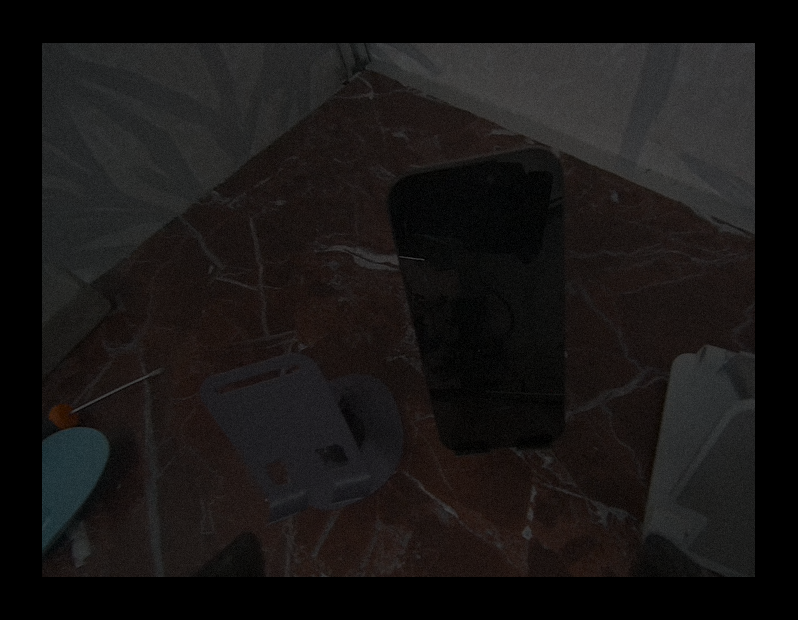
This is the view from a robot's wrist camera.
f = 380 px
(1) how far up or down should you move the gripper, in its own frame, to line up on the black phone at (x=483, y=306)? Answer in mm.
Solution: 21 mm up
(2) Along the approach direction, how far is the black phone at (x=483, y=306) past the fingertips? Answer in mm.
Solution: Roughly 99 mm
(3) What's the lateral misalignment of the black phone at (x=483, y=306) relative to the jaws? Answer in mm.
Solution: 20 mm right
